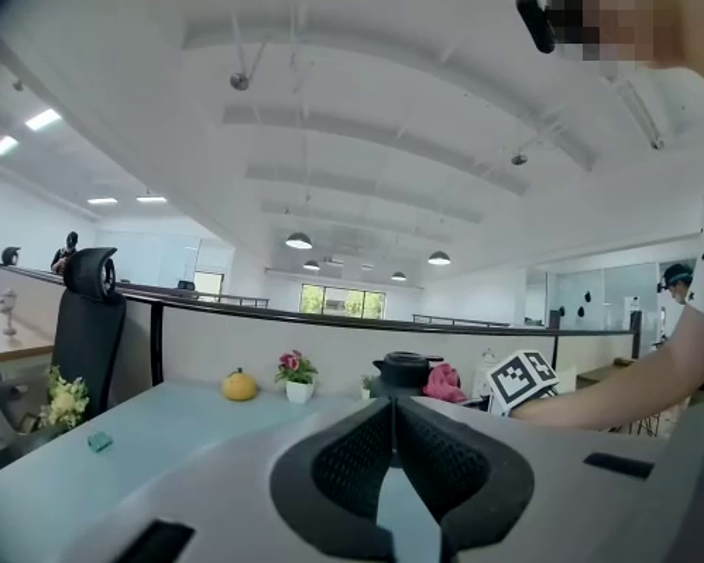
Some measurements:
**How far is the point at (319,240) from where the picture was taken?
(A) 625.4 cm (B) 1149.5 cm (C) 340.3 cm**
A

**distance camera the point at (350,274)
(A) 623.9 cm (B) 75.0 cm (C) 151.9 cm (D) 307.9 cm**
A

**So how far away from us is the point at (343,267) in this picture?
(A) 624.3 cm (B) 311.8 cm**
A

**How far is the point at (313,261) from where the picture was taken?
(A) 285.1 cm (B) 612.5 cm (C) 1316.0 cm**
B

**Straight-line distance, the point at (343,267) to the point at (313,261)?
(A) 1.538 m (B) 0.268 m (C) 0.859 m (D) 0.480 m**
C

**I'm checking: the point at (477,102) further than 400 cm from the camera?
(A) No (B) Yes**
A

